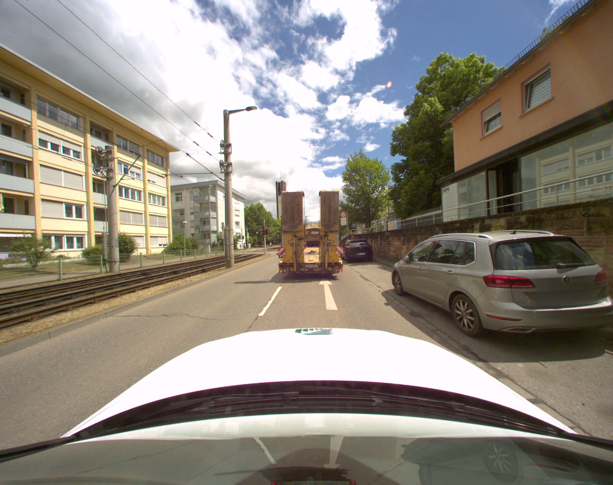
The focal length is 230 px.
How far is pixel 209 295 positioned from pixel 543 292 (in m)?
7.08

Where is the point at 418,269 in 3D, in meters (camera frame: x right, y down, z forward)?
(2.34, 0.60, 4.95)

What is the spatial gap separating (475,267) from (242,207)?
55827mm

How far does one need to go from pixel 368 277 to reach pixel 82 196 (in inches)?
1020

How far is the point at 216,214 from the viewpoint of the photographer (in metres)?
46.1

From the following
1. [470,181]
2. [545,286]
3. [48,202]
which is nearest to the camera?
[545,286]

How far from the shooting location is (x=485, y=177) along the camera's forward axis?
1041 centimetres

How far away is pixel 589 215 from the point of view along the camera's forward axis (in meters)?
4.00

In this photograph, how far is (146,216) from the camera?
27.0 metres

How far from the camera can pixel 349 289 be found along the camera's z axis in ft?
23.5

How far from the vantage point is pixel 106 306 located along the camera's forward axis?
6034mm

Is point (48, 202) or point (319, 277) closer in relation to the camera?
point (319, 277)

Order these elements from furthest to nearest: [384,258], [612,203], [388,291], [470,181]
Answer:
[384,258] > [470,181] > [388,291] > [612,203]

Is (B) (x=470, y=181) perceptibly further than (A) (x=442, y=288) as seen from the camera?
Yes

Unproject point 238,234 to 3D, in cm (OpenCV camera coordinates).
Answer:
(-1467, -126, 4622)

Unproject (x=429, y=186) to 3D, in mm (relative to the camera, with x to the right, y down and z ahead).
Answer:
(7794, -3507, 15072)

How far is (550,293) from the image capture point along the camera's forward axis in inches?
120

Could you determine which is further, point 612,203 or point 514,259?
point 612,203

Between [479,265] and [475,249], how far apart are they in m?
0.34

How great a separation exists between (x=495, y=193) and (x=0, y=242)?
1205 inches

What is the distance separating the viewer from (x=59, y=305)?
6.02m

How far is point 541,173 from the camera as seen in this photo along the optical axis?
8.33m

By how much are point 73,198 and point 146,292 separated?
1996cm
